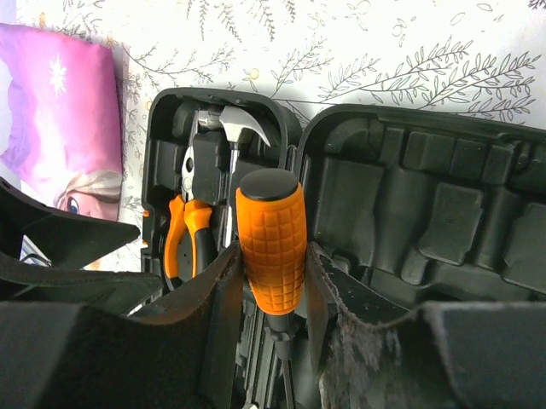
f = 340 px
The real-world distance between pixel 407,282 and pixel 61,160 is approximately 0.385 m.
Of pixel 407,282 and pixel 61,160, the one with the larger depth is pixel 61,160.
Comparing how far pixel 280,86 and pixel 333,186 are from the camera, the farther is pixel 280,86.
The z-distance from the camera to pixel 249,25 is 0.245 m.
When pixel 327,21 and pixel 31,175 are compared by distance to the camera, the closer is pixel 327,21.
